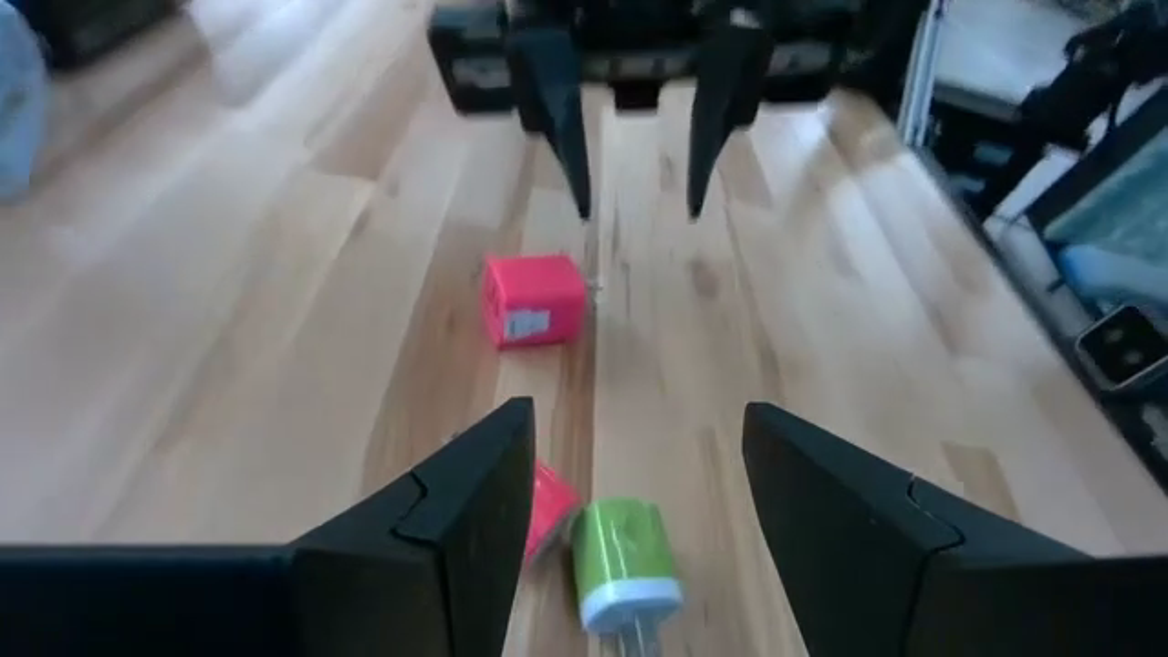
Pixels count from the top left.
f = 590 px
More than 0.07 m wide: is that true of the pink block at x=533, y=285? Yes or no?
No
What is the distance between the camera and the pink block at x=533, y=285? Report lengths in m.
0.274 m
